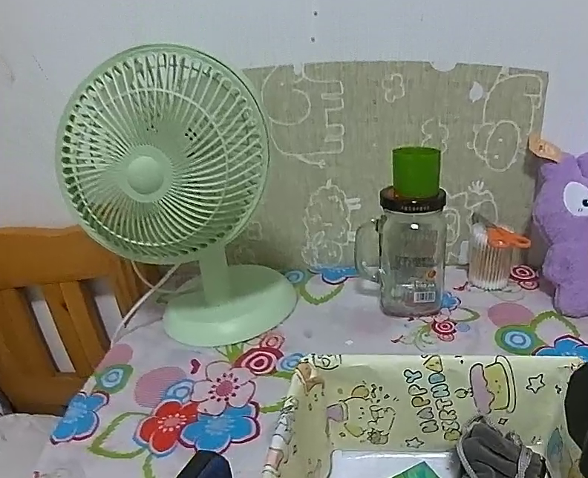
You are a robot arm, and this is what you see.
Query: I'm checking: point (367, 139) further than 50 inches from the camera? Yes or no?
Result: no
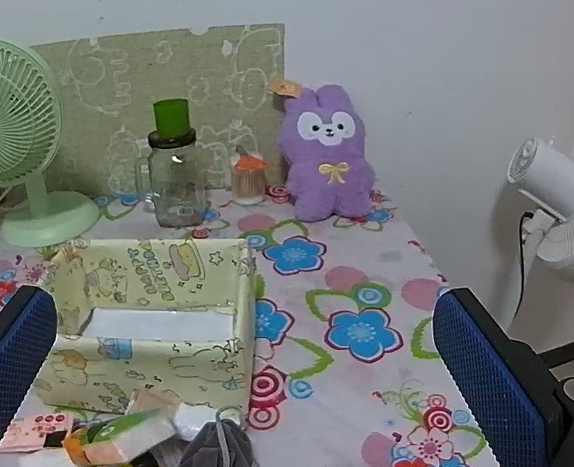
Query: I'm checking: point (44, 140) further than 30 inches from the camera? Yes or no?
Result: no
